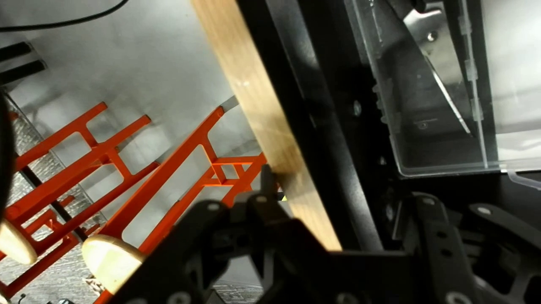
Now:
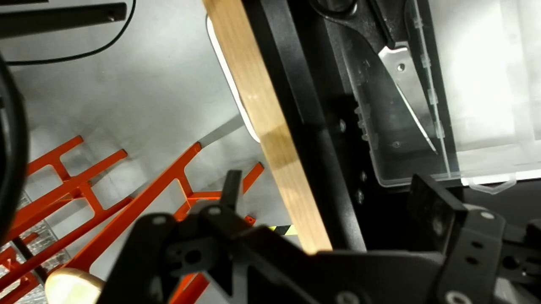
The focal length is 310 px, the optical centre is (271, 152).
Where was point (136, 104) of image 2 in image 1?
[156, 68]
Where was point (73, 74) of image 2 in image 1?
[91, 38]
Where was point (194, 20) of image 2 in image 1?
out of view
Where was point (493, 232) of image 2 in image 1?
on the gripper
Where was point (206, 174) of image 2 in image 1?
[230, 139]
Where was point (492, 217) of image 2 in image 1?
on the gripper
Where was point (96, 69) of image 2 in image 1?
[113, 32]
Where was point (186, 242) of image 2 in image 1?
on the gripper
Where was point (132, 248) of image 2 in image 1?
on the gripper
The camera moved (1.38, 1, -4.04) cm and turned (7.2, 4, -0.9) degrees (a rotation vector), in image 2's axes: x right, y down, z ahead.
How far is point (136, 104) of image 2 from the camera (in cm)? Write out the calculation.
In image 1: (156, 68)
Lens distortion: small
Corrected for the turn = (156, 68) rotated by (-7.2, -4, 0.9) degrees = (135, 105)
Shift in x = 135 - 136 = -1 px, too small to triangulate
Estimated depth ≈ 128.5 cm
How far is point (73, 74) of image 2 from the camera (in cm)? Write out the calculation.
In image 1: (91, 38)
Lens distortion: small
Corrected for the turn = (91, 38) rotated by (-7.2, -4, 0.9) degrees = (70, 74)
Shift in x = 70 - 73 = -3 px, too small to triangulate
Estimated depth ≈ 133.3 cm
